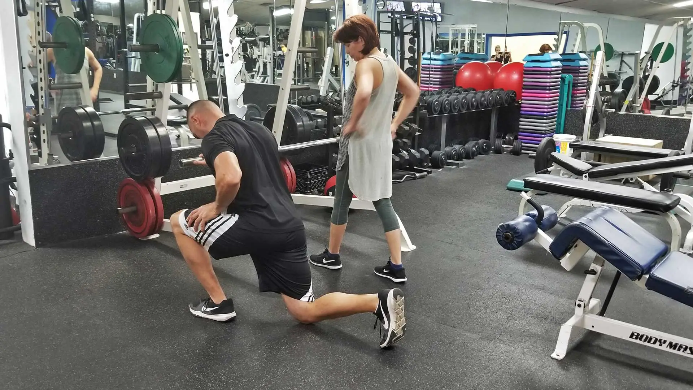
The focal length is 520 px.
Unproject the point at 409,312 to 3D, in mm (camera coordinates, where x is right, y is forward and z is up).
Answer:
(291, 2385, -540)

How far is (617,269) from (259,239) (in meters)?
1.35

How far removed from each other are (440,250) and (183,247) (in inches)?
64.8

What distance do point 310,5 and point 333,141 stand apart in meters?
1.88

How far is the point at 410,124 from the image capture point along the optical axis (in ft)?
16.4

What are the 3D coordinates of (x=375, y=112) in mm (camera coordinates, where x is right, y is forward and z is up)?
(141, 2547, 403)

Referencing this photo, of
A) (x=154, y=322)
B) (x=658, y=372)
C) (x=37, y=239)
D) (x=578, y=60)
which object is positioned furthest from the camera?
(x=578, y=60)

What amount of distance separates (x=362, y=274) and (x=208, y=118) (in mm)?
1213

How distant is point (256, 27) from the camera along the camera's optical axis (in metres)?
5.36

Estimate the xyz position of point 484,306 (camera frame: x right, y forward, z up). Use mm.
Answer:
(652, 2457, -525)

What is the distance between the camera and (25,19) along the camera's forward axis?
9.98 feet

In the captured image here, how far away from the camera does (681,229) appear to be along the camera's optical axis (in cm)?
378

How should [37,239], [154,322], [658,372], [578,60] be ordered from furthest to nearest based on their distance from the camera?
1. [578,60]
2. [37,239]
3. [154,322]
4. [658,372]

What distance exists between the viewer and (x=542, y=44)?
286 inches

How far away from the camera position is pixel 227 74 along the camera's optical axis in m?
2.96

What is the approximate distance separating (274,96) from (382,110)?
10.8 ft

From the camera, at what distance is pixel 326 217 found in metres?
3.96

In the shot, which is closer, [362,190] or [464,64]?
[362,190]

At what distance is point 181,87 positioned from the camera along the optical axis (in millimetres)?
4734

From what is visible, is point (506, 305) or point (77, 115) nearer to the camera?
point (506, 305)

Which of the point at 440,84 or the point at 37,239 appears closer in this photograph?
the point at 37,239

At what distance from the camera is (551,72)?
6422 millimetres

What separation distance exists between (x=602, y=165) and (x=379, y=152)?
5.82 feet
